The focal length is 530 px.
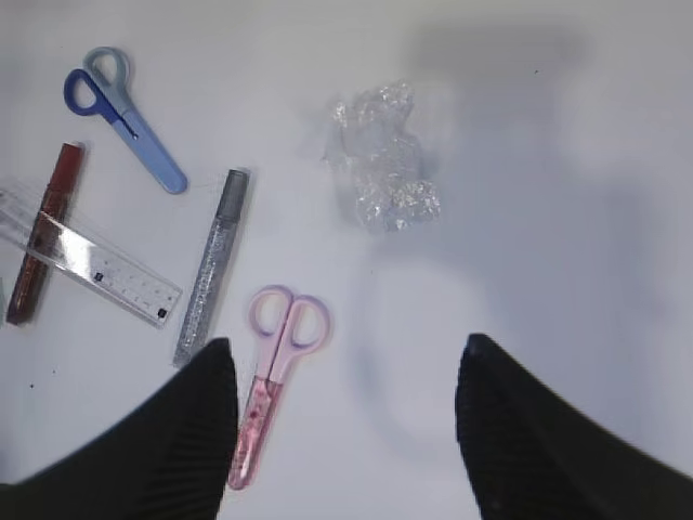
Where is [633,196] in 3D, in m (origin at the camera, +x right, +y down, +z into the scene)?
(0.155, -0.023, 0.291)

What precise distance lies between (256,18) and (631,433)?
0.334 m

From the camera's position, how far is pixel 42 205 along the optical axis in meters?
0.368

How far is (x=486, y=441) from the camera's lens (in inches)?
3.91

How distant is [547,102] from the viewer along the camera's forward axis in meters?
0.307

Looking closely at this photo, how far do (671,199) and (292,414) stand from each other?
9.70 inches

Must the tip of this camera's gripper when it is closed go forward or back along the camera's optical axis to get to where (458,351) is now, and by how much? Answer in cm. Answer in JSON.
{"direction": "forward", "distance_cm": 18.5}

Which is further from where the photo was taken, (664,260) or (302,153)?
(302,153)

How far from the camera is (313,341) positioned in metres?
0.326

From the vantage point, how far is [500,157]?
31.0cm

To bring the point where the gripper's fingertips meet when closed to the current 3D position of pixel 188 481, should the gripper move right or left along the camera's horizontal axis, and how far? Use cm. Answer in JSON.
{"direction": "left", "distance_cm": 2.5}

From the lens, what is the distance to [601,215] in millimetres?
294

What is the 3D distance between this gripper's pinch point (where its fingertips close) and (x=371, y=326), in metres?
0.200

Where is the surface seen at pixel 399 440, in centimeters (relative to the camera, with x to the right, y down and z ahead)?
(2.9, 11.6, 30.9)

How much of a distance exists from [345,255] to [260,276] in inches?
2.27

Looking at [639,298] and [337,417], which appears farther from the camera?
[337,417]

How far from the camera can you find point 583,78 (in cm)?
30.3

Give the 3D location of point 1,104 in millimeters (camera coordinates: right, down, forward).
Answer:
(-258, -100, 398)

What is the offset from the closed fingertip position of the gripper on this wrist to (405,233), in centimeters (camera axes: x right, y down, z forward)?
(3.5, -2.9, 19.8)

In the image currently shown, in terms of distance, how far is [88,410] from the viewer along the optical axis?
0.358 metres

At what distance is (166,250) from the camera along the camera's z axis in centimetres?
35.5

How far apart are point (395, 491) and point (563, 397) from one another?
0.109 metres

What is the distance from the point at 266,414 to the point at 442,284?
132mm

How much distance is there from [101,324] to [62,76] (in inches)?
7.14

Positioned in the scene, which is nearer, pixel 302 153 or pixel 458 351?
pixel 458 351
